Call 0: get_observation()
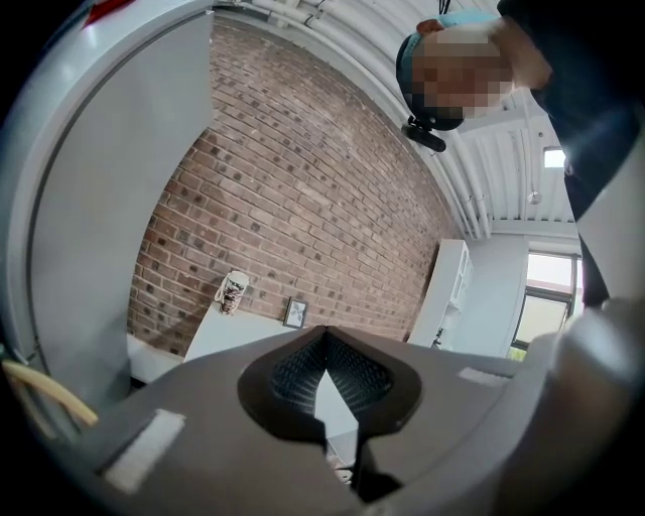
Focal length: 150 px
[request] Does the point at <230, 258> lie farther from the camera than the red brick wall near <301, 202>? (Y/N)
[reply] N
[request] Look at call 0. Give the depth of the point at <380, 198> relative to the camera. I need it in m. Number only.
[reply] 0.988
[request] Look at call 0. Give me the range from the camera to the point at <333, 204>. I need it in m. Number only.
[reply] 0.822
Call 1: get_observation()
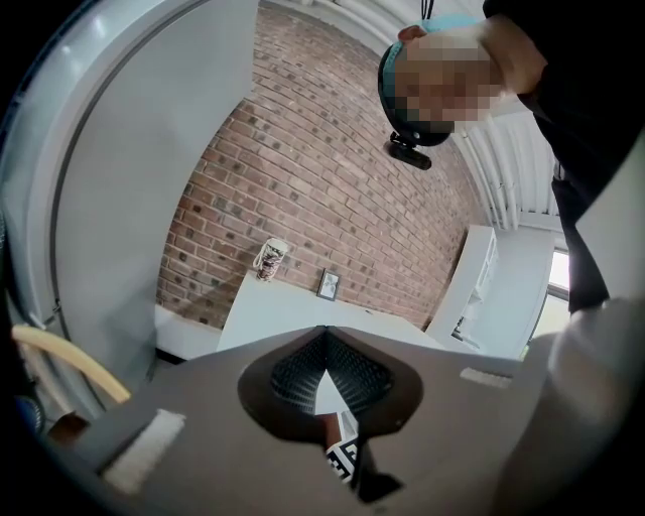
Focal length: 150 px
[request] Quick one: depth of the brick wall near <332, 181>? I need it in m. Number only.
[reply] 0.701
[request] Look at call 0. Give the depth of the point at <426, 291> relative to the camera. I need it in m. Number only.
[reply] 1.477
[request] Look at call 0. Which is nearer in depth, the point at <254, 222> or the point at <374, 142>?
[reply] point at <254, 222>
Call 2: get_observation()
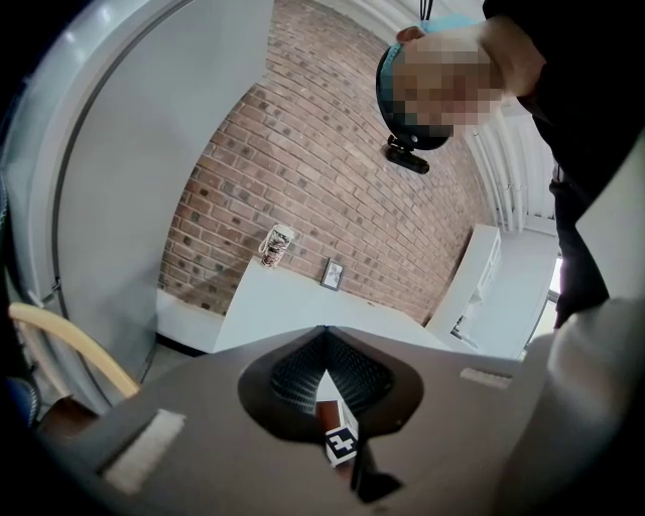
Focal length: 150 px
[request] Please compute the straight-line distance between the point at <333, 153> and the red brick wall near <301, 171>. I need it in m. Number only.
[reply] 0.179
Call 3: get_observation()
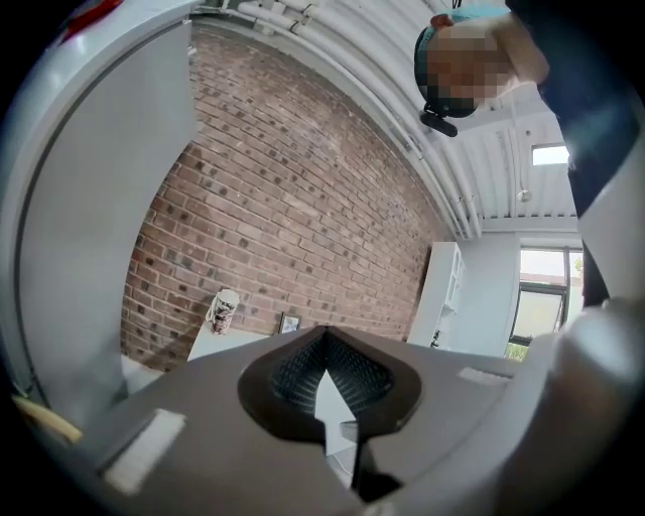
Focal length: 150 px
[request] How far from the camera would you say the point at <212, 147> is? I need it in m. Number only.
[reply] 0.513
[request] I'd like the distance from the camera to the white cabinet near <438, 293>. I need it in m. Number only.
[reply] 1.250
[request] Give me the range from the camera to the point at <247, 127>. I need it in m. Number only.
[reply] 0.575
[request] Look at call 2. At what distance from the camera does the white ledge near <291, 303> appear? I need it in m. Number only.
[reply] 0.442
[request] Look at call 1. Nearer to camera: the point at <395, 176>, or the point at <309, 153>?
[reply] point at <309, 153>
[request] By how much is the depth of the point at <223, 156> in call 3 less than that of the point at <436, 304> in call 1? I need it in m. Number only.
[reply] 0.803
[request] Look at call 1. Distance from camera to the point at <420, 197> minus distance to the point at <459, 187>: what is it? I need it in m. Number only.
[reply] -0.187
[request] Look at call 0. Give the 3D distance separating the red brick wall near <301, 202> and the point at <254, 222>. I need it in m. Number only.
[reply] 0.250
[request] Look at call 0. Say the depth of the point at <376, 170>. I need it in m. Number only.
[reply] 0.951
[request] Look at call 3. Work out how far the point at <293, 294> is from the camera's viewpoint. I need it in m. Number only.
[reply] 0.761
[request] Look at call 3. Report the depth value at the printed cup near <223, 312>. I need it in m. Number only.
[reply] 0.495
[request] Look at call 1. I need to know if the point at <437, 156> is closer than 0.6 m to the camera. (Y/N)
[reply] N
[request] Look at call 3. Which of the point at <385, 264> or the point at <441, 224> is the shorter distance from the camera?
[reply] point at <385, 264>
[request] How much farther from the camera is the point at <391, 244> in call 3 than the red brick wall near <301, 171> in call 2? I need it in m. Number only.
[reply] 0.521
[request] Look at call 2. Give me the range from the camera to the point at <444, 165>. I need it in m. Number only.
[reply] 0.899
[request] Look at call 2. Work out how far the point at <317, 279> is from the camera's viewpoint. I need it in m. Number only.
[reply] 0.800
